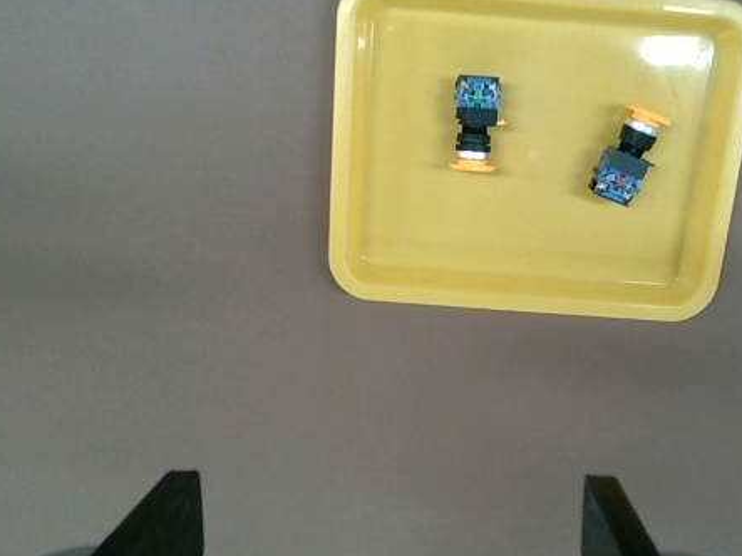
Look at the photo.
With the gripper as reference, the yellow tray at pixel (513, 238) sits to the right.
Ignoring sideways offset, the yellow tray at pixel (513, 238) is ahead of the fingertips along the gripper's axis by 41.4 cm.
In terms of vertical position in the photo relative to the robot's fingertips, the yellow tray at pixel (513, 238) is further up.
